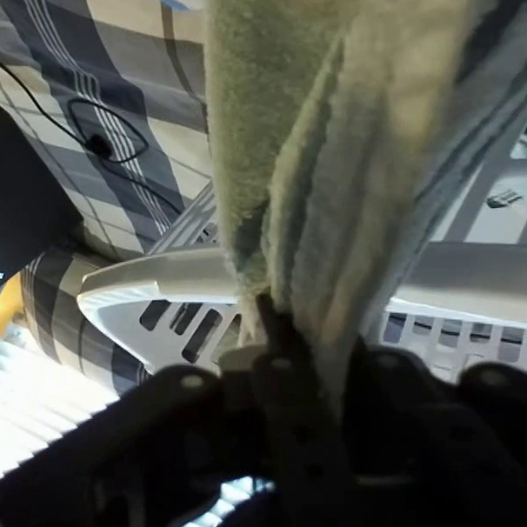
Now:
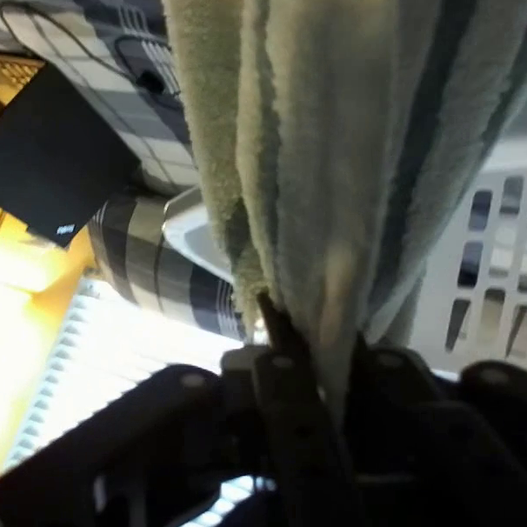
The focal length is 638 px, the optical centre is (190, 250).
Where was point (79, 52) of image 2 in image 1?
[32, 106]
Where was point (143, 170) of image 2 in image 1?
[84, 227]
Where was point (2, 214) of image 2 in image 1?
out of view
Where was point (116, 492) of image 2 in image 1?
on the gripper
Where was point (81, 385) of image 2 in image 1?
out of view
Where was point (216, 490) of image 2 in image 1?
on the gripper
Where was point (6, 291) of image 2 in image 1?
out of view
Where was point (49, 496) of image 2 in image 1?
on the gripper
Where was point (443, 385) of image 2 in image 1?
on the gripper
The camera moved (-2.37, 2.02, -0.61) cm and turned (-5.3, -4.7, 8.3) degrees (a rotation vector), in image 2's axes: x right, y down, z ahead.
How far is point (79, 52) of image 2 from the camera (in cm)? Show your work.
In image 1: (32, 106)
Lens distortion: small
Corrected for the turn = (32, 106) rotated by (5.3, 4.7, -8.3) degrees = (60, 67)
Shift in x = 60 - 79 = -19 px
Pixels from centre = 60 - 190 = -130 px
Depth = (focal length * move right - pixels from centre * move ahead) / shift = (638 * (-2.37) - (-130) * (-0.61)) / (-19) = (-1512.06 - 79.3) / (-19) = -1591.36 / (-19) = 83.8 cm
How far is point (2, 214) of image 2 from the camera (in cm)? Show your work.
In image 1: out of view, so can't triangulate
Depth by eye ~ 190.5 cm
